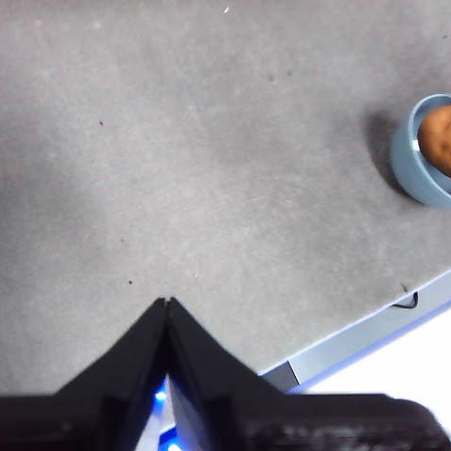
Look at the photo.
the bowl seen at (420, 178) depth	41 cm.
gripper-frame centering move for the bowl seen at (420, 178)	24 cm right, 3 cm down.
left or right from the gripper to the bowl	Right.
